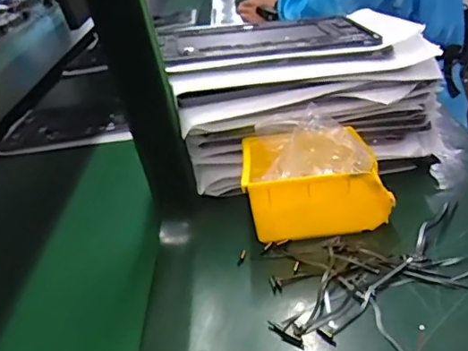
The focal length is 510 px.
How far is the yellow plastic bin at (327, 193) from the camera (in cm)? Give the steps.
Edges: (243, 190), (390, 191)
True span ~ 14.7 cm
Span in the image = sqrt((390 - 243)**2 + (191 - 190)**2) = 147 px
Depth = focal length * true span / span in the image = 510 * 14.7 / 147 = 51.0 cm
